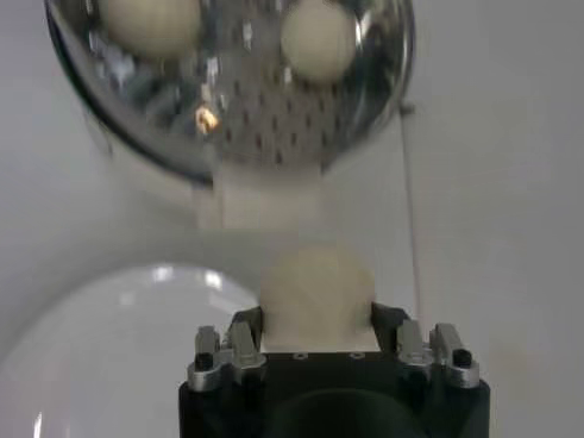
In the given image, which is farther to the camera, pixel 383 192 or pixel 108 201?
pixel 383 192

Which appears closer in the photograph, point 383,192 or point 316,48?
point 316,48

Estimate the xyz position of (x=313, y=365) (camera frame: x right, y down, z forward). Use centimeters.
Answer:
(0.9, 5.9, 15.5)

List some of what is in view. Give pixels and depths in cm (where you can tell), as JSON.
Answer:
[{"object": "steel basket", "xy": [252, 120], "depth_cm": 35.3}, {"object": "bun", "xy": [316, 292]}]

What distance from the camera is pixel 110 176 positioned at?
1.435 feet

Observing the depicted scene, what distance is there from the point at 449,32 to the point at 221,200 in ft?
1.539

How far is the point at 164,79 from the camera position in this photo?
327mm

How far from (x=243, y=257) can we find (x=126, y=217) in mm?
140

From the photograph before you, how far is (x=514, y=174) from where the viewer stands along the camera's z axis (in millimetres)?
452

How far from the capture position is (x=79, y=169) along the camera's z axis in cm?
42.7

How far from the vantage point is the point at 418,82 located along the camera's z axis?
0.610m

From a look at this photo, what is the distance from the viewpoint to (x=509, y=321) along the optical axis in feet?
1.475

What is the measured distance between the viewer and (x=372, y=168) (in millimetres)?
576

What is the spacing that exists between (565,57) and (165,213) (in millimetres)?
473

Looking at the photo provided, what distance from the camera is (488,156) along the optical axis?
1.593ft

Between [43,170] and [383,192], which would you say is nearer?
[43,170]

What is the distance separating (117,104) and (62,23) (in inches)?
2.46

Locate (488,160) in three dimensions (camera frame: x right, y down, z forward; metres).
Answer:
(0.246, -0.074, 0.485)
